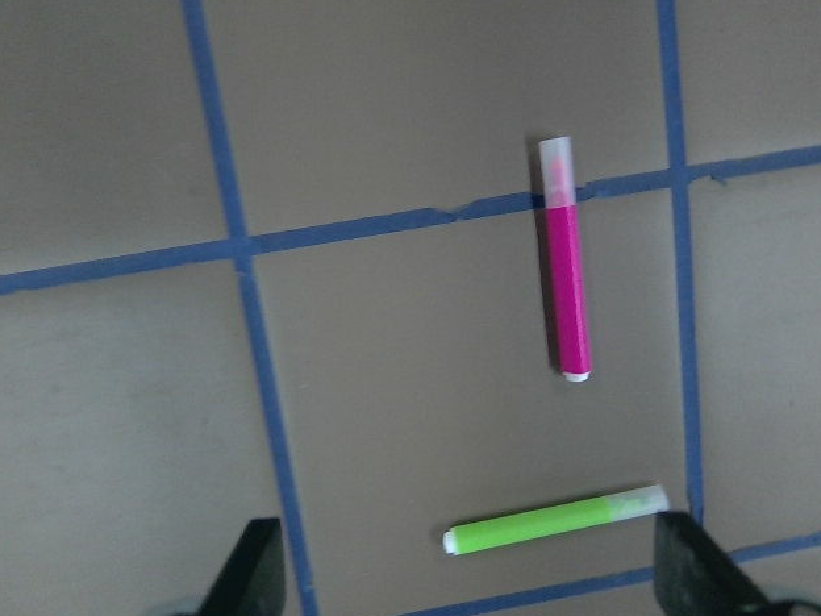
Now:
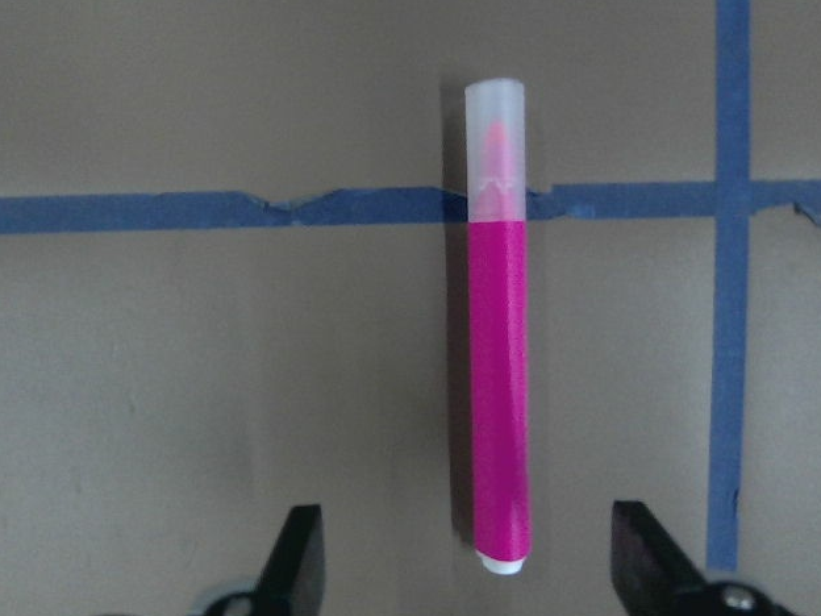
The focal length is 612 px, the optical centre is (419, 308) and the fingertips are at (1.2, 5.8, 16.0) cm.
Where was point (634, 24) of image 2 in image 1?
[621, 94]
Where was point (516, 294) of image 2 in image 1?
[574, 242]
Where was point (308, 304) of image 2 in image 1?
[467, 261]
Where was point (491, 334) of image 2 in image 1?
[563, 263]
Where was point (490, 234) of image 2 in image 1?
[558, 214]
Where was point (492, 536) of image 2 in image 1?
[571, 362]
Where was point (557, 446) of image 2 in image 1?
[599, 316]
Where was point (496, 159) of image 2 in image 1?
[559, 177]
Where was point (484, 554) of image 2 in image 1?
[568, 373]
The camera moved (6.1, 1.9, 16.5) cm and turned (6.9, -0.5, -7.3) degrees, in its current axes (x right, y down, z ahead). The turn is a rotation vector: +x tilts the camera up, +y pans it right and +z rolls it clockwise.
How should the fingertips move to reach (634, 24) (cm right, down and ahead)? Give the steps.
Same point in image 1: (621, 94)
Lens distortion: small
With the camera's turn undone = (621, 94) rotated by (-6.9, 0.5, 7.3) degrees = (641, 200)
Parallax in y = 200 - 24 = 176 px
Pixels from centre = 200 - 308 = -108 px
Depth = (focal length * move down - pixels from centre * move ahead) / parallax = (612 * 1.9 - (-108) * 16.5) / 176 = (1162.8 - (-1782)) / 176 = 2944.8 / 176 = 16.7 cm
Right of the camera = (x - centre x) * depth / focal length = (634 - 419) * 16.7 / 612 = 5.9 cm
Down from the camera = (y - centre y) * depth / focal length = (24 - 308) * 16.7 / 612 = -7.7 cm
Offset = (right, down, depth) - fingertips = (5.9, -7.7, 16.7) - (1.2, 5.8, 16.0) = (4.7, -13.5, 0.7) cm
Between the fingers? no
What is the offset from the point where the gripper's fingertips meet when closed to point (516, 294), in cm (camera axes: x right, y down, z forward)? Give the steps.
Same point in image 1: (574, 242)
Lens distortion: small
With the camera's turn undone = (574, 242) rotated by (-6.9, 0.5, 7.3) degrees = (582, 336)
Parallax in x = 582 - 516 = 66 px
Pixels from centre = 582 - 419 = 163 px
Depth = (focal length * move right - pixels from centre * move ahead) / parallax = (612 * 6.1 - 163 * 16.5) / 66 = (3733.2 - 2689.5) / 66 = 1043.7 / 66 = 15.8 cm
Right of the camera = (x - centre x) * depth / focal length = (516 - 419) * 15.8 / 612 = 2.5 cm
Down from the camera = (y - centre y) * depth / focal length = (294 - 308) * 15.8 / 612 = -0.4 cm
Offset = (right, down, depth) - fingertips = (2.5, -0.4, 15.8) - (1.2, 5.8, 16.0) = (1.3, -6.2, -0.2) cm
Between the fingers? no
